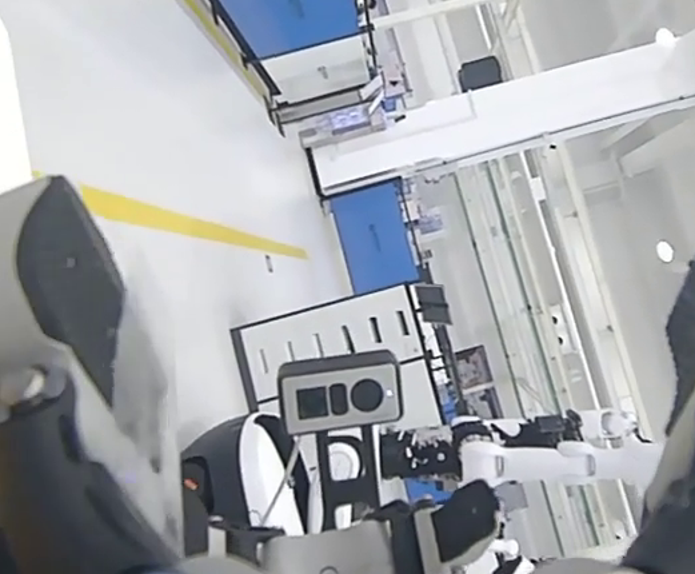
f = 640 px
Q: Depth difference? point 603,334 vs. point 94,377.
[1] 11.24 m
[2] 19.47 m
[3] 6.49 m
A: 3
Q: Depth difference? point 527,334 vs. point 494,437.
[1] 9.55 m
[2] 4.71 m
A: 2
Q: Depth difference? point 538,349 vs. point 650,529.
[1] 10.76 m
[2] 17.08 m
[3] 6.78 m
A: 3
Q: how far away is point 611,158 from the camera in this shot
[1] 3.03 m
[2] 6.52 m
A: 2
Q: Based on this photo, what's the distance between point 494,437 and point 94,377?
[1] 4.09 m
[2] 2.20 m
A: 2
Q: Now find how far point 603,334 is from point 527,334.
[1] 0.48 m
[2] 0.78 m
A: 2
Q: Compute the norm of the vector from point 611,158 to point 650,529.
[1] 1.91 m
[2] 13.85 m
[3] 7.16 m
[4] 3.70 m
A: 3
